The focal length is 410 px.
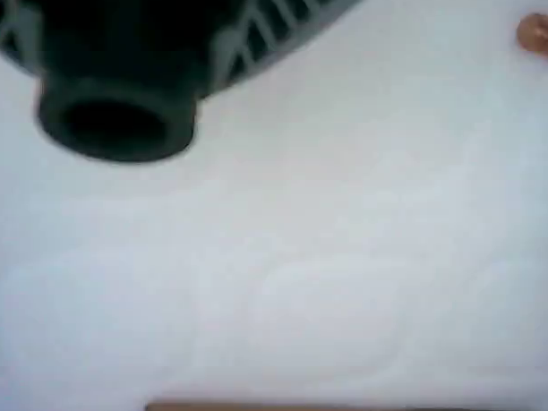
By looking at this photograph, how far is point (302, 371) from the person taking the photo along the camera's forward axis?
17.2 cm

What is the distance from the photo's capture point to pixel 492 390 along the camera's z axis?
0.16 meters

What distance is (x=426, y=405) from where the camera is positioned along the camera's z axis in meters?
0.17

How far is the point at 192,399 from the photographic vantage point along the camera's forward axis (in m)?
0.18

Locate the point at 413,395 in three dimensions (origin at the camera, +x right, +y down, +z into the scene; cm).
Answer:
(5.7, 7.7, 16.7)

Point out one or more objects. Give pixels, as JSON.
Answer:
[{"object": "black sleeve", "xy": [116, 119]}]

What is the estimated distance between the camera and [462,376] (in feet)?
0.54

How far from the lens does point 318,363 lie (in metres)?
0.17

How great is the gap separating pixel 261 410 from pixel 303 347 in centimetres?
3.3

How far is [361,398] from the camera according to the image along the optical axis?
170mm

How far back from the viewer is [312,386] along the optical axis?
17.2cm

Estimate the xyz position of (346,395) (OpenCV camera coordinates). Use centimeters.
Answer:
(3.0, 7.9, 17.0)
